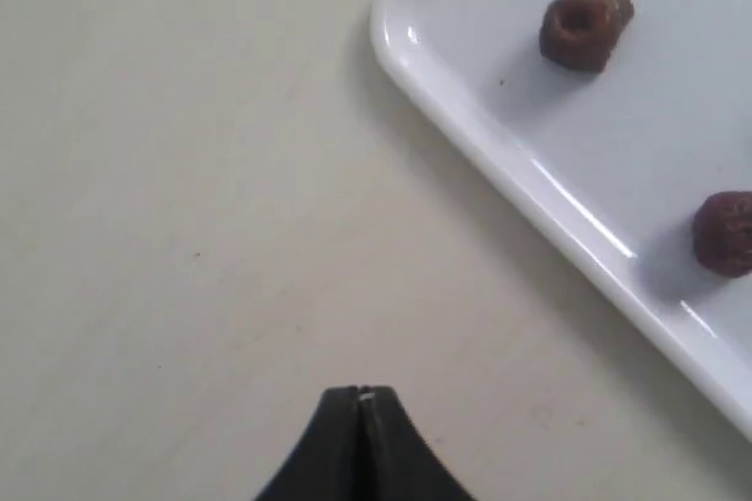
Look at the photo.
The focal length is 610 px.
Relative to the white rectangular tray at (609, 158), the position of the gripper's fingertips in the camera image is lower.
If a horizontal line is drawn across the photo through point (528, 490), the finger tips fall above it.
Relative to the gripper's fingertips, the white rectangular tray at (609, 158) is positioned 89 mm to the right, 33 mm up and 117 mm forward.
